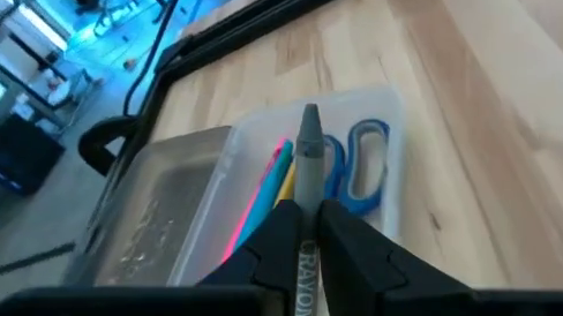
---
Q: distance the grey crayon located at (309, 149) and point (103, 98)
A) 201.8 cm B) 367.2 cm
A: B
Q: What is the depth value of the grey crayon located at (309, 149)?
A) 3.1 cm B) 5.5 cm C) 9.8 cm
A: C
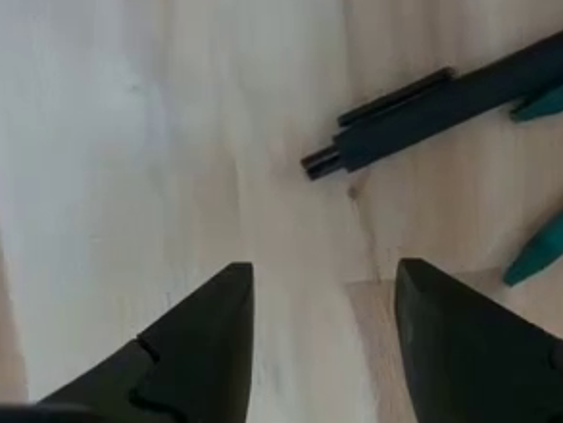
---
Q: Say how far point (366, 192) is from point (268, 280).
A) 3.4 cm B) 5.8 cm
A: A
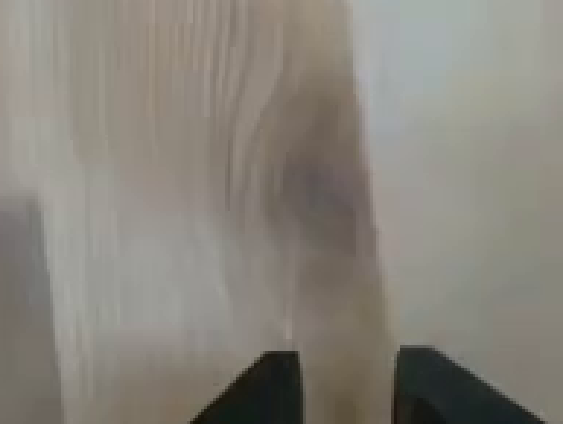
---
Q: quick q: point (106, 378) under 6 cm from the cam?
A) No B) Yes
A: A
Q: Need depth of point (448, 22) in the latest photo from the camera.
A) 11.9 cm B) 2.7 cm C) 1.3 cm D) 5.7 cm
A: A
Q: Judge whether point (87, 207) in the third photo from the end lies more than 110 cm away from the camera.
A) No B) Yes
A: B
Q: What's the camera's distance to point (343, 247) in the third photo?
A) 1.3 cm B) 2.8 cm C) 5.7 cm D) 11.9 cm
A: D
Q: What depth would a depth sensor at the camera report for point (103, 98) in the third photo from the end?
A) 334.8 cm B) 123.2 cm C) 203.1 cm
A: A
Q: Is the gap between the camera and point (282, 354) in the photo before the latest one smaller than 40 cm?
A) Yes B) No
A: A
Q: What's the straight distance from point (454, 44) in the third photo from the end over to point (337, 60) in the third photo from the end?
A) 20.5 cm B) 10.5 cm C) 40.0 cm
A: B
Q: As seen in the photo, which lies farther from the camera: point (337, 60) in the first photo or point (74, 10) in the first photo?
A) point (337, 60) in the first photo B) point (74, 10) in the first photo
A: B
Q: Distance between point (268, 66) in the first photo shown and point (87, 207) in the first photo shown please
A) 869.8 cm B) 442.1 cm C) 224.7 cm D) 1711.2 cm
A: C
